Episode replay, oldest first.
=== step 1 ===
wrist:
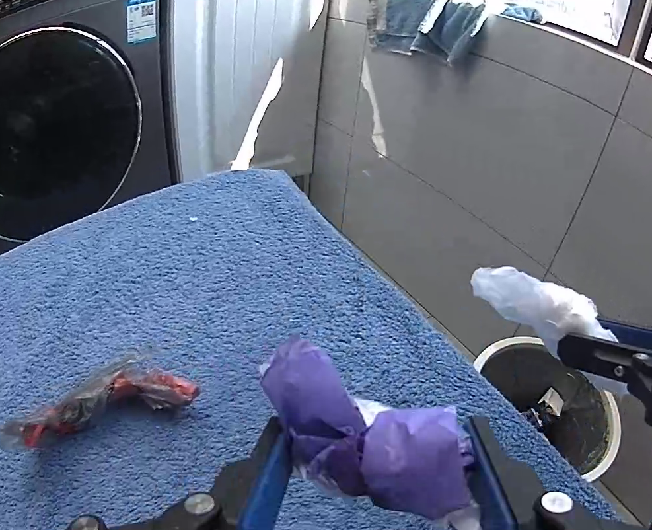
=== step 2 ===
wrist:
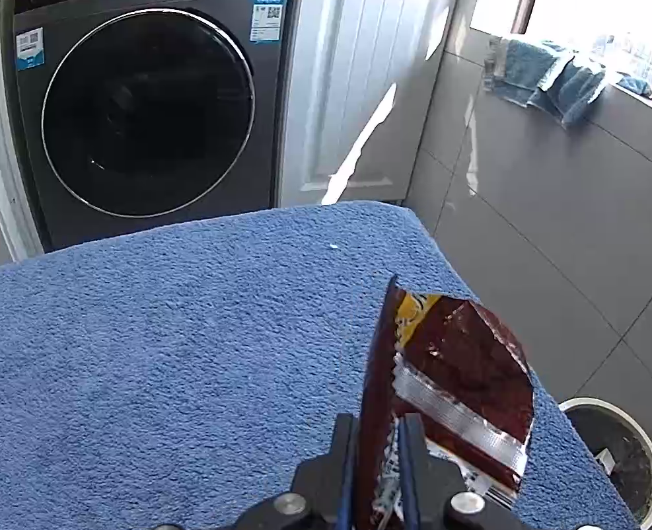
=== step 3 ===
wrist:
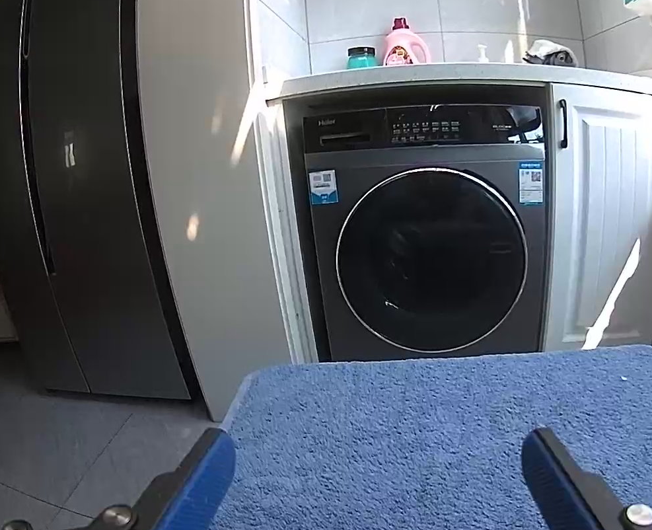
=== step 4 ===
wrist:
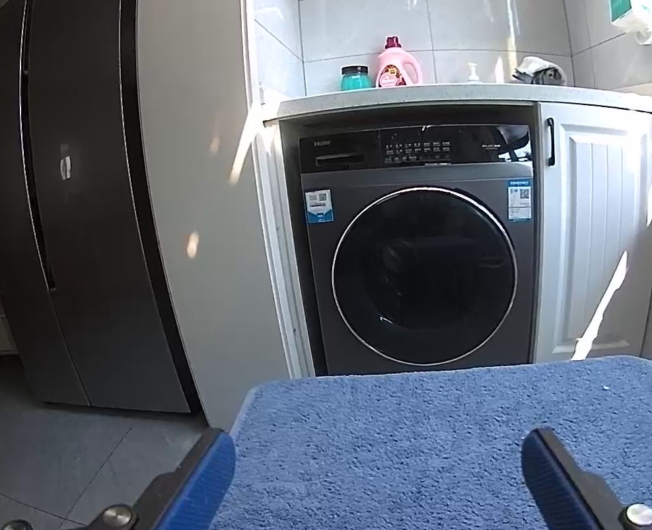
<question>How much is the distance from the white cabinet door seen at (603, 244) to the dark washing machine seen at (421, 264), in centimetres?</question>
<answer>53.1 cm.</answer>
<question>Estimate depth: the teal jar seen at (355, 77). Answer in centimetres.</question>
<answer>140.9 cm.</answer>
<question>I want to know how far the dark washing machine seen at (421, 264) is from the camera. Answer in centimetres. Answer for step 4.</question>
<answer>99.5 cm.</answer>
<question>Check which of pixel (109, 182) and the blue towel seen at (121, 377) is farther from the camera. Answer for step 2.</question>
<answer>Pixel (109, 182).</answer>
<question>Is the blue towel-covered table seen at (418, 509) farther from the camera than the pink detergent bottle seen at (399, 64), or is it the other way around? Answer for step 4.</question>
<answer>The pink detergent bottle.</answer>
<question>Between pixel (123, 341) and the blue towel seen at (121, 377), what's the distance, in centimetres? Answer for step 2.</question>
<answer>3.4 cm.</answer>
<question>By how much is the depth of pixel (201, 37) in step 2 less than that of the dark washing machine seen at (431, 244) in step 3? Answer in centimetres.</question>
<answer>25.4 cm.</answer>
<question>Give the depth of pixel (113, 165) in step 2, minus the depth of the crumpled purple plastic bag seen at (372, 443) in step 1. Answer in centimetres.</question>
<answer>70.0 cm.</answer>
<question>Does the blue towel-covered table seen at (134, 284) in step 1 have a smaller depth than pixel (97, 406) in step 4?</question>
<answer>Yes.</answer>
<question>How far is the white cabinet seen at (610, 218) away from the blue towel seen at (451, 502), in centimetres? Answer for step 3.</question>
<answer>94.4 cm.</answer>
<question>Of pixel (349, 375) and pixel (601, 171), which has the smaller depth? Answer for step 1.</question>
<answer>Pixel (349, 375).</answer>
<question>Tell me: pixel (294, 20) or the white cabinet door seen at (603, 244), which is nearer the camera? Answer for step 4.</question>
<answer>The white cabinet door seen at (603, 244).</answer>
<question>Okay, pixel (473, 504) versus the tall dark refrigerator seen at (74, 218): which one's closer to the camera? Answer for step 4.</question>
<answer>Pixel (473, 504).</answer>
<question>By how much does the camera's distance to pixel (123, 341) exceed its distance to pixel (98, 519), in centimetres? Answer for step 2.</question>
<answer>10.8 cm.</answer>
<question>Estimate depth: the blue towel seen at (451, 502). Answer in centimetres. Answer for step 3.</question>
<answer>28.0 cm.</answer>
